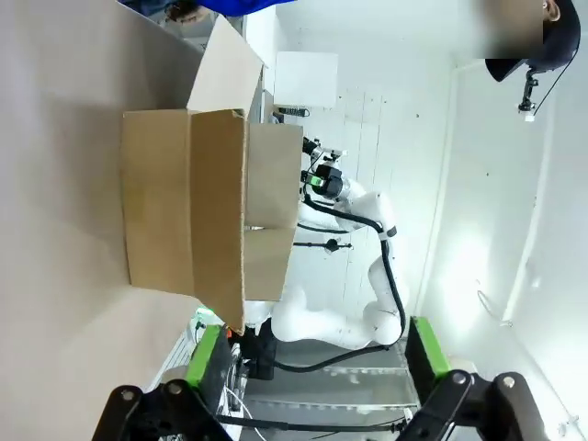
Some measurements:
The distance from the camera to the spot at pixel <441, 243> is 3.6 m.
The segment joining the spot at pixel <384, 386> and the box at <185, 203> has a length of 3.7 m.
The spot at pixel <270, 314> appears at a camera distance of 1.1 m.
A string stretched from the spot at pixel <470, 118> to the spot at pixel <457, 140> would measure 0.4 m.
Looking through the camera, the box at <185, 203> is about 0.4 m away.
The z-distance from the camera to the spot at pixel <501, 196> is 2.4 m.
